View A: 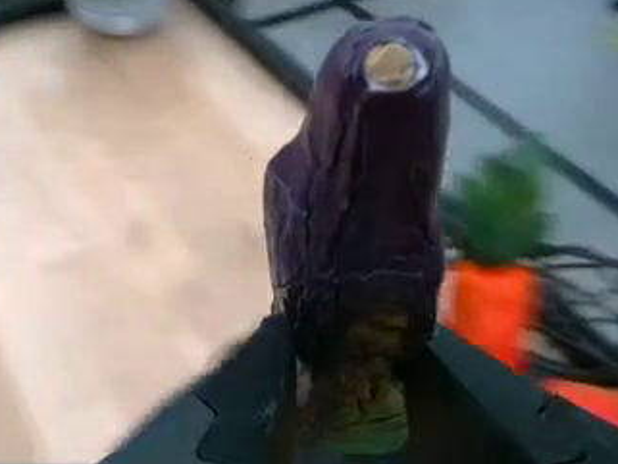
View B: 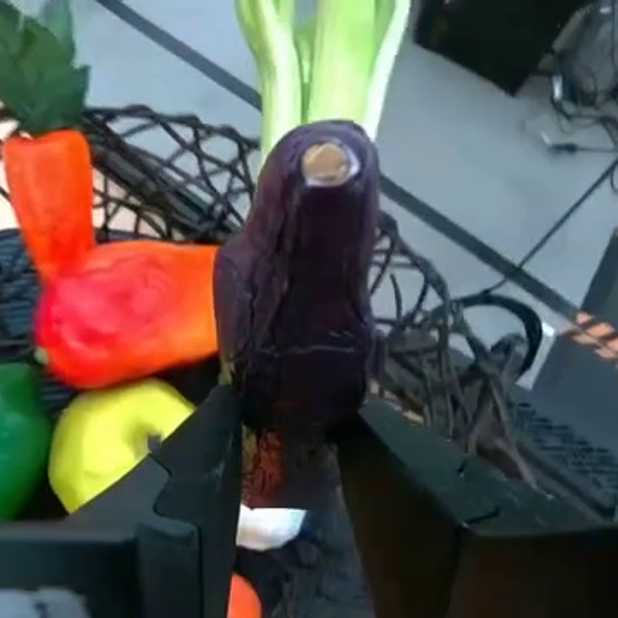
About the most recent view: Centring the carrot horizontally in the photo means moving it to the right.
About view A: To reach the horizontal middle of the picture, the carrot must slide left.
